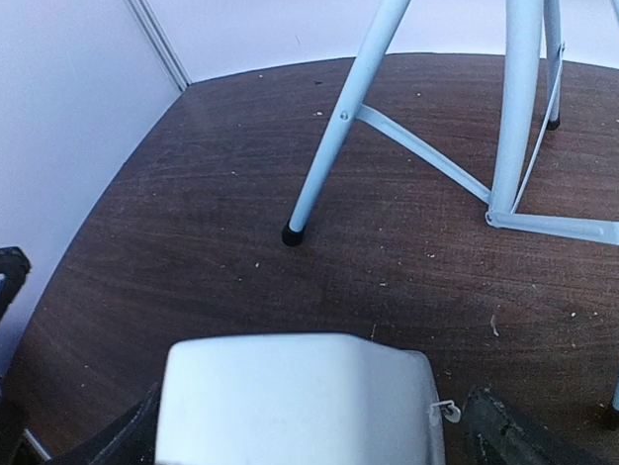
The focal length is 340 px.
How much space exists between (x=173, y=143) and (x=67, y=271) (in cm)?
27.1

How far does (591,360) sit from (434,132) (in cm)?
28.8

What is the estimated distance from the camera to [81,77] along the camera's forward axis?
0.48 metres

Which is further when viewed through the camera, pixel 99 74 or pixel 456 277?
pixel 99 74

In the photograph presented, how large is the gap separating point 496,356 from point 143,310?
13.28 inches

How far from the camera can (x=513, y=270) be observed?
23.8 centimetres

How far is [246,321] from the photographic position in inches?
11.22

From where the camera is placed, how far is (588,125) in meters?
0.30

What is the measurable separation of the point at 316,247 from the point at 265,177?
0.13 m

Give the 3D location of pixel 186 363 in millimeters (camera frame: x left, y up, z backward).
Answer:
(23, -25, -57)

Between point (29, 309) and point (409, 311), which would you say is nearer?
point (409, 311)

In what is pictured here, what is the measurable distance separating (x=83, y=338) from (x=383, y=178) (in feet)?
1.29

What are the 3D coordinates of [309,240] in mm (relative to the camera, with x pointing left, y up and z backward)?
(0, -8, -318)

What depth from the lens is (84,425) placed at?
258 mm

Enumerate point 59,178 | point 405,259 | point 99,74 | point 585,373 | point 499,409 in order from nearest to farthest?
point 499,409, point 585,373, point 405,259, point 59,178, point 99,74

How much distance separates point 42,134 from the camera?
0.43m

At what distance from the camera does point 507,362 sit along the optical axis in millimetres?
200

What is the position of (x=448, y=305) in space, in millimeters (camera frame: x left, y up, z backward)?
(-108, -56, -241)

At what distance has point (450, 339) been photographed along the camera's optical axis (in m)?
0.23

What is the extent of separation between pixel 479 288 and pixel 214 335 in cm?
23.0

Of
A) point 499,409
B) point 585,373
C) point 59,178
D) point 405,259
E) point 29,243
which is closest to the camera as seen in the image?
point 499,409

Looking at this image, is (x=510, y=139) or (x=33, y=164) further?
(x=33, y=164)

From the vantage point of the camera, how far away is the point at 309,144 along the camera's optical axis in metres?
0.41
